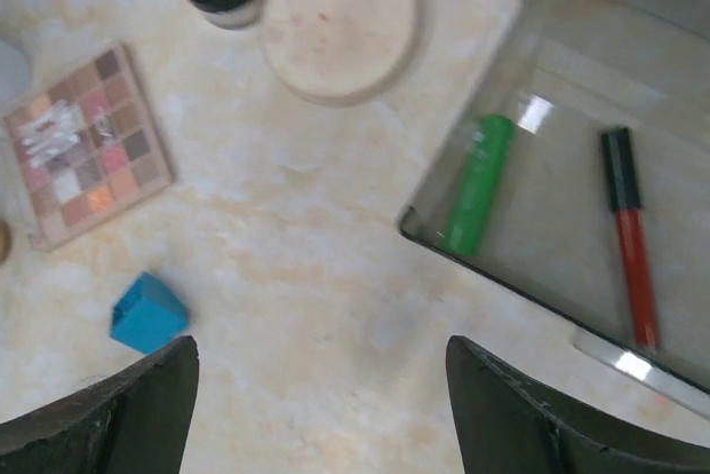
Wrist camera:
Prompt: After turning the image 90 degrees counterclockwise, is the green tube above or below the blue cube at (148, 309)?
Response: above

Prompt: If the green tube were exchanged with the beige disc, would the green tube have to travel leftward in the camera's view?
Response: yes

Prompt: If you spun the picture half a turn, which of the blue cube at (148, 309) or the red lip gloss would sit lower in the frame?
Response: the red lip gloss

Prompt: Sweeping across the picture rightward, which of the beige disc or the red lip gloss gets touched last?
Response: the red lip gloss

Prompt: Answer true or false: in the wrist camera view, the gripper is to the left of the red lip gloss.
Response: true

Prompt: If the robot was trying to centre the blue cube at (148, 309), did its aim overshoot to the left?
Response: no

